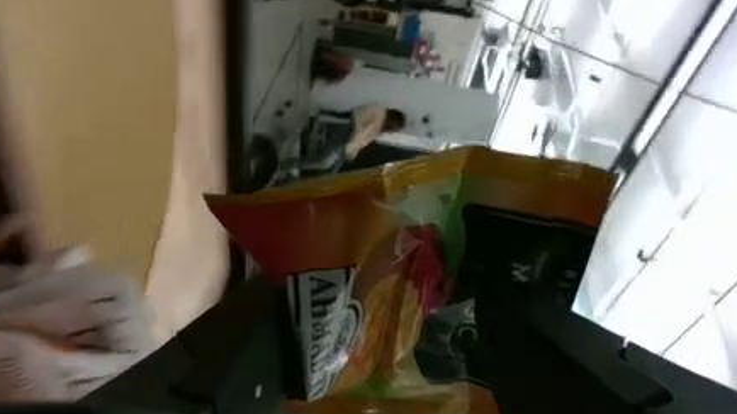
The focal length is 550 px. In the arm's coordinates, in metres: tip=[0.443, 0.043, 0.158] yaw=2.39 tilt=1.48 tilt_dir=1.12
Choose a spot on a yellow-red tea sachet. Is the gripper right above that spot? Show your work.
Yellow-red tea sachet: at (389, 287)
Where the gripper would land: (390, 294)
Offset right in the image ~ 0.004 m
Offset up in the image ~ 0.010 m
Image right, in the arm's axes = (cos(yaw), sin(yaw)) = (cos(2.39), sin(2.39)) = (-0.731, 0.683)
Image up, in the arm's axes = (-sin(yaw), cos(yaw)) = (-0.683, -0.731)
Move = offset right * image right + offset up * image up = 0.004 * (-0.731, 0.683) + 0.010 * (-0.683, -0.731) = (-0.010, -0.005) m
Target = tip + move = (0.443, 0.043) + (-0.010, -0.005) = (0.433, 0.038) m
Length of the move = sqrt((-0.010)**2 + (-0.005)**2) = 0.011 m
Lined up (within 0.02 m)? 0.011 < 0.02, so yes
